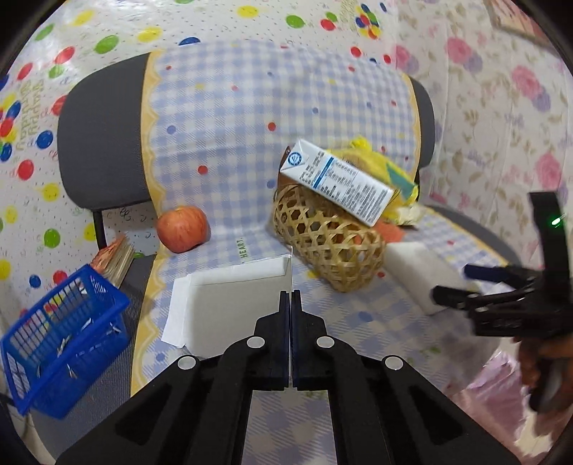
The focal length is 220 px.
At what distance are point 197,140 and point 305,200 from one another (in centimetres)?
19.1

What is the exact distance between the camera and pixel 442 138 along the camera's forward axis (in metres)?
0.548

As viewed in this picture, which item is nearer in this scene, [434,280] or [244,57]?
[434,280]

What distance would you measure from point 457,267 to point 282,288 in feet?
0.943

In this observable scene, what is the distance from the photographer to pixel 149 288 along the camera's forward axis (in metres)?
0.240

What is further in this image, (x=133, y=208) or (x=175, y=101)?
(x=133, y=208)

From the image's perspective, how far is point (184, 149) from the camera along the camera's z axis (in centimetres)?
28.5

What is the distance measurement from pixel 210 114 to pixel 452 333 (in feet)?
1.377

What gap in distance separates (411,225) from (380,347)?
299 mm

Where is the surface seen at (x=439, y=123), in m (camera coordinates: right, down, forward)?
(0.511, -0.406, 0.531)

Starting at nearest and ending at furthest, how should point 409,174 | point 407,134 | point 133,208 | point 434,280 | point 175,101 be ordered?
point 434,280, point 175,101, point 133,208, point 407,134, point 409,174

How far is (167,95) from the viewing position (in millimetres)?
244

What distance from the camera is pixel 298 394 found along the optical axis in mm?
137

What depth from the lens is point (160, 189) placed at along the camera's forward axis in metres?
0.301

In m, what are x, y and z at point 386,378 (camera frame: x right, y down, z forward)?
(0.032, 0.044, 0.057)

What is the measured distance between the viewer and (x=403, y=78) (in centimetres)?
37.5

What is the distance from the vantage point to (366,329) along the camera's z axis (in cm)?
17.5
